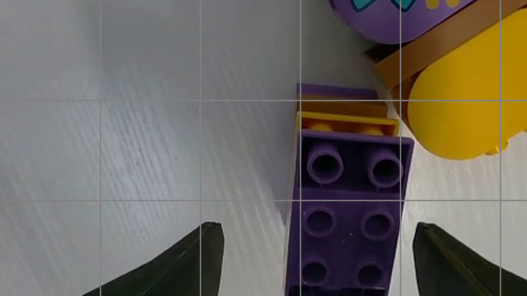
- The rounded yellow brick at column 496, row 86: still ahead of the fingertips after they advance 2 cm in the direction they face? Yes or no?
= yes
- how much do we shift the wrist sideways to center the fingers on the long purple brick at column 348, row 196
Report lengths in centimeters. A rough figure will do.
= 1 right
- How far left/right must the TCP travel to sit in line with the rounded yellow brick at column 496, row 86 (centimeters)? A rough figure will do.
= 6 right
